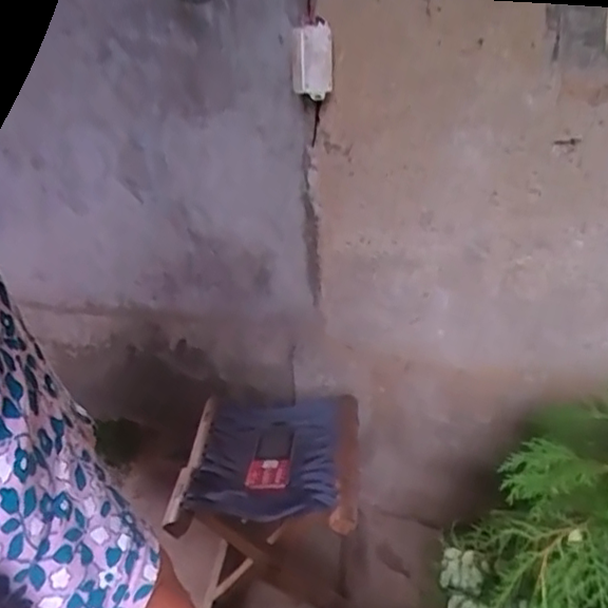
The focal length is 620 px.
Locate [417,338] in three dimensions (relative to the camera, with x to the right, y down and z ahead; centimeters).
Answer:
(18.9, 5.7, 102.9)

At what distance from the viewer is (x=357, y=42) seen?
34.20 inches

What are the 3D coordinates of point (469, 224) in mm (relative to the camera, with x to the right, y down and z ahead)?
(244, -117, 913)

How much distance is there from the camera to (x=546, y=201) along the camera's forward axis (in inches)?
35.41

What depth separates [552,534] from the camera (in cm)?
50.9

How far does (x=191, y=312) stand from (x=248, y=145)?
0.356 metres

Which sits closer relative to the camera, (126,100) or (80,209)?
(126,100)

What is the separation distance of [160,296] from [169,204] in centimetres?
18.6

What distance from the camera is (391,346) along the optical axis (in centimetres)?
104.3

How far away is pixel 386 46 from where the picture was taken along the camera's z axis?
857mm

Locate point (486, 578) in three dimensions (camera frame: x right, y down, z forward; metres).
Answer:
(0.184, 0.277, 0.625)

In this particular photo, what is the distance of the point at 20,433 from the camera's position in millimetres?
214

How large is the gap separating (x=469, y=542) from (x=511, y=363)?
1.400 feet

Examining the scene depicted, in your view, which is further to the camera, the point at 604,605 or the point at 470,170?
the point at 470,170

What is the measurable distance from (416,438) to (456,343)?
0.563ft

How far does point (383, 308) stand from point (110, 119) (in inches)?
23.67

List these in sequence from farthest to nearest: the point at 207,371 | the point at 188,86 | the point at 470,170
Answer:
the point at 207,371 → the point at 188,86 → the point at 470,170

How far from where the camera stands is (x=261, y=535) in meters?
0.812

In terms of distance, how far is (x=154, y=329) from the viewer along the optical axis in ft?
4.041

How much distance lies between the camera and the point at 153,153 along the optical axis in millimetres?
1116

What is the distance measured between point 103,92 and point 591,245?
856mm

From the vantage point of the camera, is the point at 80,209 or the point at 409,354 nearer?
the point at 409,354

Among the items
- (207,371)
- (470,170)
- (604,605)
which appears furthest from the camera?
(207,371)
